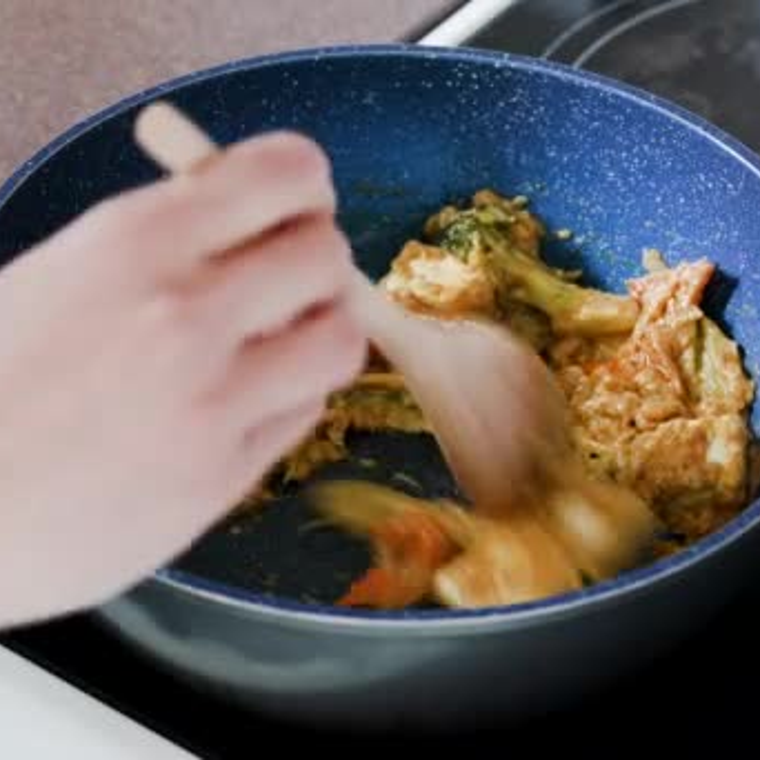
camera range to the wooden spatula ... 73.5 cm
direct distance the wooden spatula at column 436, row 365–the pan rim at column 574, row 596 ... 12.2 cm
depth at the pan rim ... 63.5 cm
